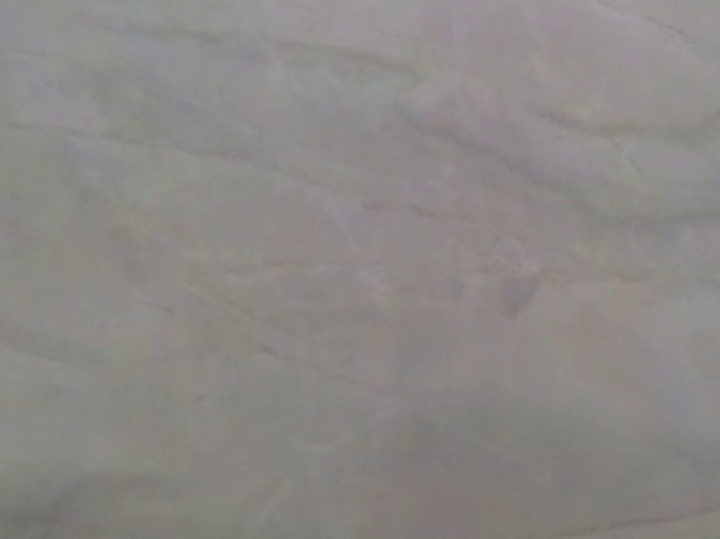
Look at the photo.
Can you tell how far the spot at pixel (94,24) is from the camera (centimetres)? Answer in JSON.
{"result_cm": 22.9}
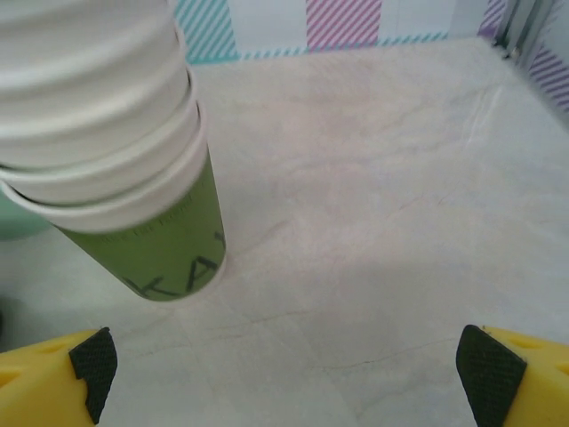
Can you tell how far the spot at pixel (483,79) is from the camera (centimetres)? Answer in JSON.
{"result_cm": 34.6}
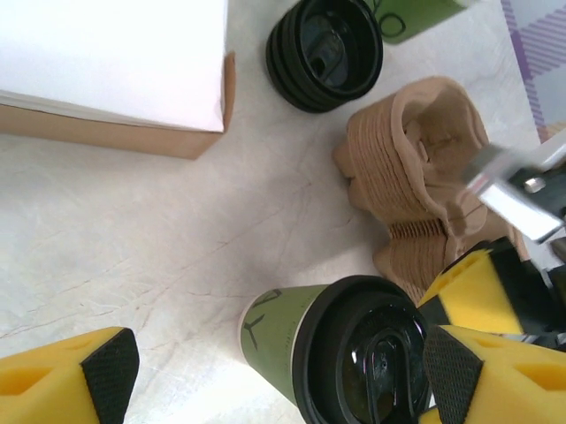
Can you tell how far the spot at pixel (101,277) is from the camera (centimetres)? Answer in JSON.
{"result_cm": 22.0}
